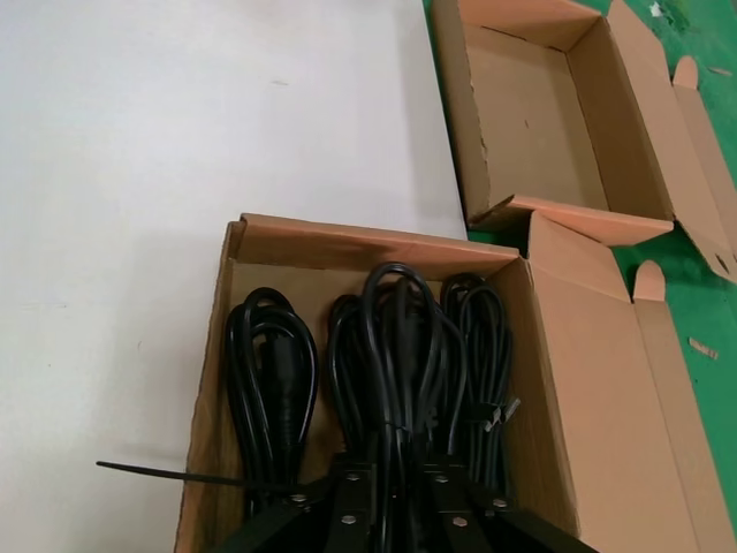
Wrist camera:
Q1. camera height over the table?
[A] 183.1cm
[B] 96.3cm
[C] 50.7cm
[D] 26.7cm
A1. [D] 26.7cm

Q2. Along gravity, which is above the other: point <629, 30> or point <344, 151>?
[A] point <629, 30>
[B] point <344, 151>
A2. [A] point <629, 30>

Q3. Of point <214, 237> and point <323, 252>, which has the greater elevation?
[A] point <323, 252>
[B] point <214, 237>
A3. [A] point <323, 252>

